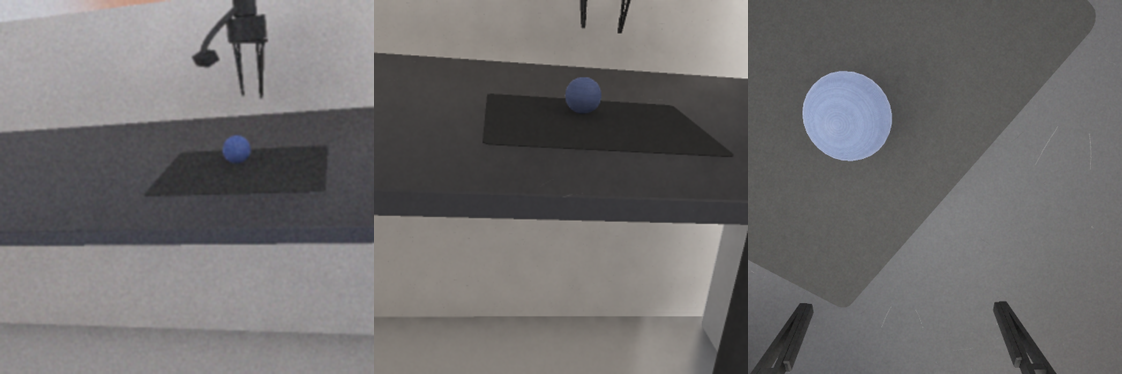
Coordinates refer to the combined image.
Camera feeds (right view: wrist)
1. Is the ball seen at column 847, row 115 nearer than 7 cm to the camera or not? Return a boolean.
false
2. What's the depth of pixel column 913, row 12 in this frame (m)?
around 0.172 m
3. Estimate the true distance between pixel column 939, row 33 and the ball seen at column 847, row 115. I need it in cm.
around 9.2 cm
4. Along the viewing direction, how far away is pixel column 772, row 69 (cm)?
around 17.7 cm
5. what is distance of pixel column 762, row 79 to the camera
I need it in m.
around 0.178 m
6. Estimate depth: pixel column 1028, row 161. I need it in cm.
around 22.1 cm
